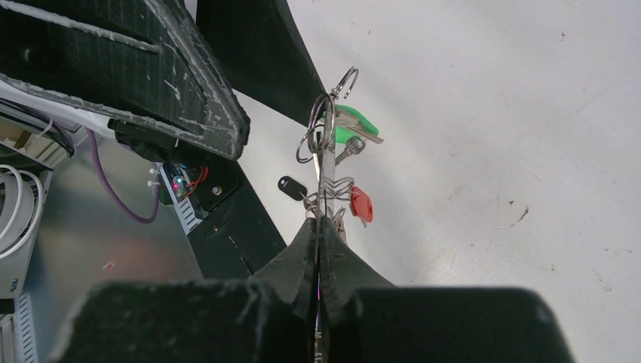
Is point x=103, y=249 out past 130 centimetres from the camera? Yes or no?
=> no
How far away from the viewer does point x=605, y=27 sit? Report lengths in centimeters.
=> about 35.4 centimetres
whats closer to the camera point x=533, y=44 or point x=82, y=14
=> point x=82, y=14
